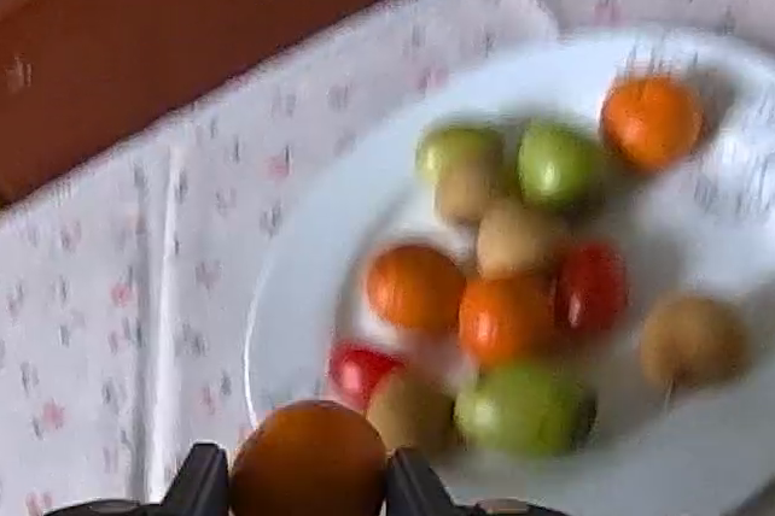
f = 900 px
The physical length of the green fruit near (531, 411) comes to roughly 0.037m.
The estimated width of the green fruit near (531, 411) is 0.024m.
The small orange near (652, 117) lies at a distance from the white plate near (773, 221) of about 0.051m.
